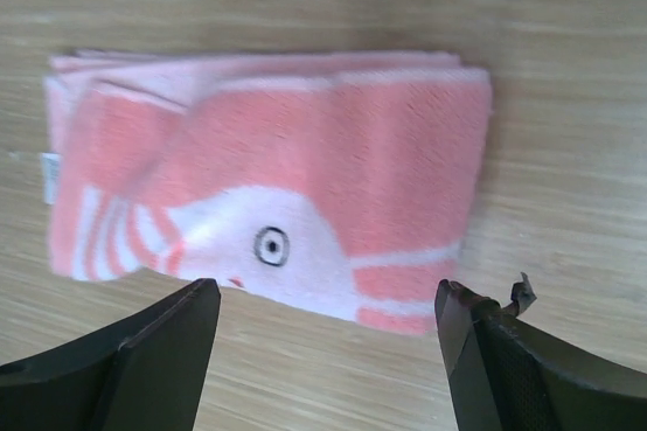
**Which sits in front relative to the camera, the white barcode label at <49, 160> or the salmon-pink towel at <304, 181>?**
the salmon-pink towel

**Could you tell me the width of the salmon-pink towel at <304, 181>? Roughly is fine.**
12 cm

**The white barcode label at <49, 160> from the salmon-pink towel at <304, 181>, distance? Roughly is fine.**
19 cm

